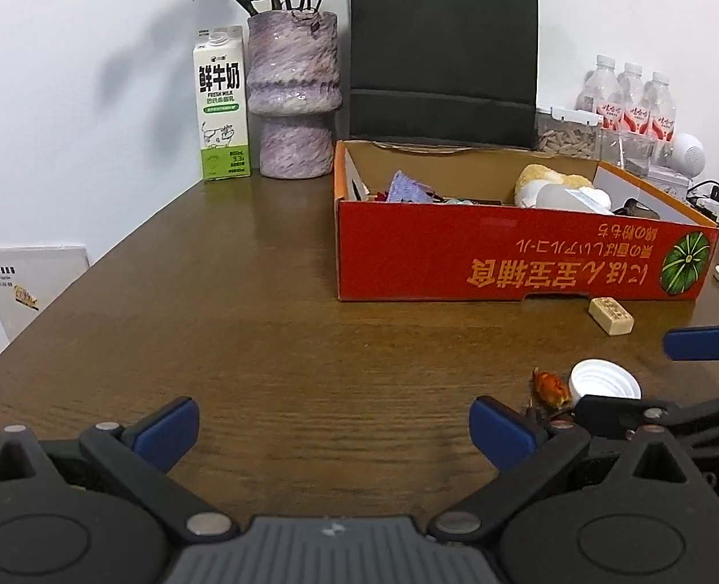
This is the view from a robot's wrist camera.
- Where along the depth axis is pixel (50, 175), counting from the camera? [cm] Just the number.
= 70.3
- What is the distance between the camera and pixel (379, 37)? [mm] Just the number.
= 489
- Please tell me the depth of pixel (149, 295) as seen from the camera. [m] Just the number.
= 0.299
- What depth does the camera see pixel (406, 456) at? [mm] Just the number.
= 178
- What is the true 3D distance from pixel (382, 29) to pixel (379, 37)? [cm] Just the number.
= 1.2
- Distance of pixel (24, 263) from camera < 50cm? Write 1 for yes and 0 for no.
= 0
